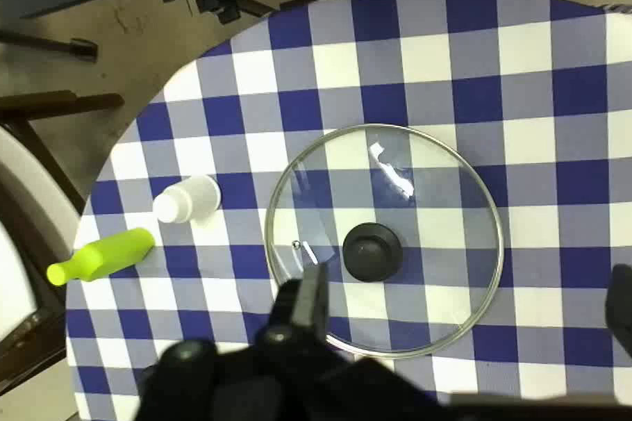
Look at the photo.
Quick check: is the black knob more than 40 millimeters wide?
yes
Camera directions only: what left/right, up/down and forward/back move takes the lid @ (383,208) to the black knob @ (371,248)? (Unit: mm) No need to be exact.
left: 13 millimeters / down: 38 millimeters / back: 46 millimeters
